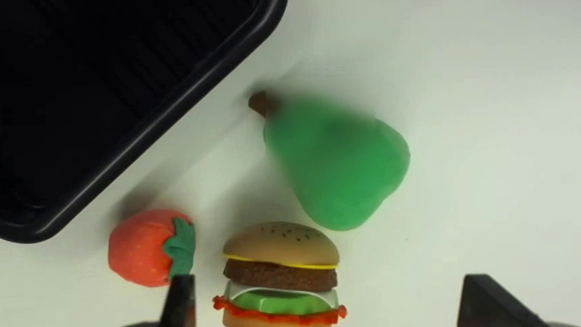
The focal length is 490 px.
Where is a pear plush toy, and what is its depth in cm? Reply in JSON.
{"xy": [339, 152], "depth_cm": 24.3}
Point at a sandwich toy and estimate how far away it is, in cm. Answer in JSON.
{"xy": [280, 306], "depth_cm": 25.3}
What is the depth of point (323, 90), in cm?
29.3
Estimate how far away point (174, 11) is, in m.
0.28
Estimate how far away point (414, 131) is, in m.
0.30
